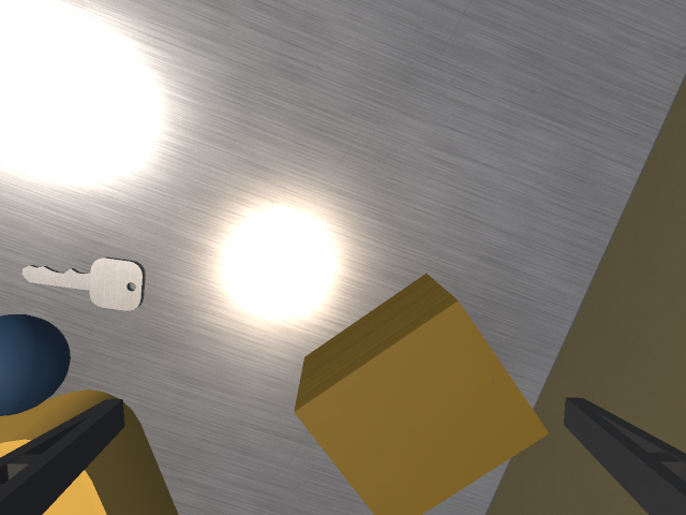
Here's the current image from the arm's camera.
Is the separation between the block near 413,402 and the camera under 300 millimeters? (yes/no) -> yes
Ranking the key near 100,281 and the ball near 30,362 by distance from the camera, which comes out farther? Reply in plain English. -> For the key near 100,281 versus the ball near 30,362, the deeper object is the key.
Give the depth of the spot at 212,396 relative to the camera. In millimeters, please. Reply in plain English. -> Measured from the camera, the spot at 212,396 is 195 millimeters away.
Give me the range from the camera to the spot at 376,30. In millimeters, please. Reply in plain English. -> The spot at 376,30 lies at roughly 172 millimeters from the camera.
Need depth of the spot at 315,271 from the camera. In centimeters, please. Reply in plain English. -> Seen from the camera, the spot at 315,271 lies at a depth of 18.7 centimeters.
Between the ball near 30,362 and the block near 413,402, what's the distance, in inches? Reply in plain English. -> The distance separating the ball near 30,362 and the block near 413,402 is roughly 5.6 inches.
